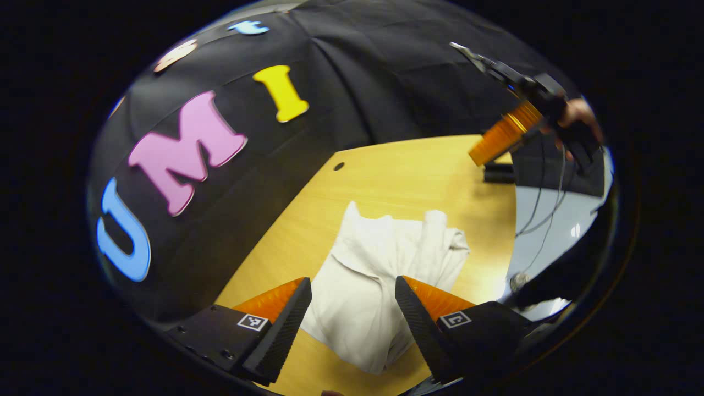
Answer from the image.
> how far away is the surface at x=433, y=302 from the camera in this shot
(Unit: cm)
around 8.5 centimeters
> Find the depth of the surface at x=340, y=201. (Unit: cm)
around 57.4 centimeters
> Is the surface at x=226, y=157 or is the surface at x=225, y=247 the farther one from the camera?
the surface at x=225, y=247
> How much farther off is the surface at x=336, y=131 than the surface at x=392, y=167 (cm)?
around 31.9 centimeters
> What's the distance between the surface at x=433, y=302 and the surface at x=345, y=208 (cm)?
around 45.4 centimeters
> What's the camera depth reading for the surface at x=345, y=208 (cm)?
around 53.1 centimeters
